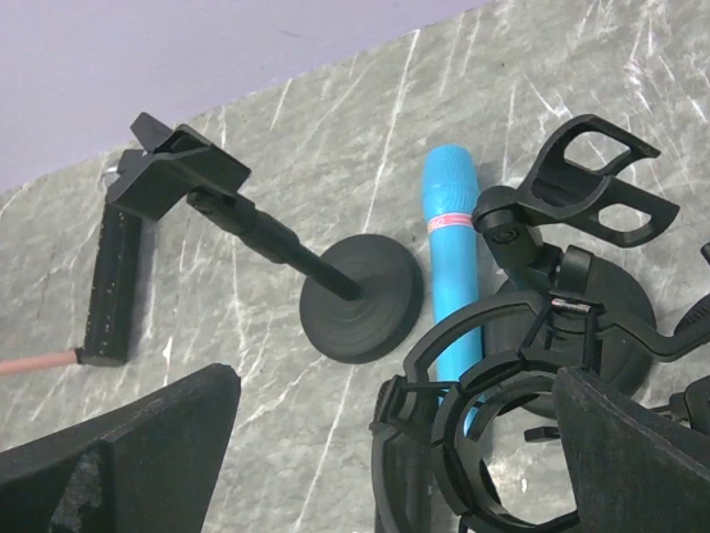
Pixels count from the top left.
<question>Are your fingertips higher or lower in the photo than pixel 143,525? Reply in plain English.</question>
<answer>In the photo, the fingertips appear higher than pixel 143,525.</answer>
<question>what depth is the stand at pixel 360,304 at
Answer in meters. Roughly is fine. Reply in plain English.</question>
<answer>Measured from the camera, the stand at pixel 360,304 is 0.44 m away.</answer>
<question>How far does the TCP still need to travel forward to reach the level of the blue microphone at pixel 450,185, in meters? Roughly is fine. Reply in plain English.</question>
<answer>In the gripper's forward direction, the gap from the tips to the blue microphone at pixel 450,185 measures 0.25 m.</answer>
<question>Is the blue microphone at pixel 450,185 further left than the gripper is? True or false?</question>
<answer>false</answer>
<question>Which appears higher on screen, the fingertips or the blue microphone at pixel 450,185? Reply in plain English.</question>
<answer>In the image, the blue microphone at pixel 450,185 appears higher than the fingertips.</answer>
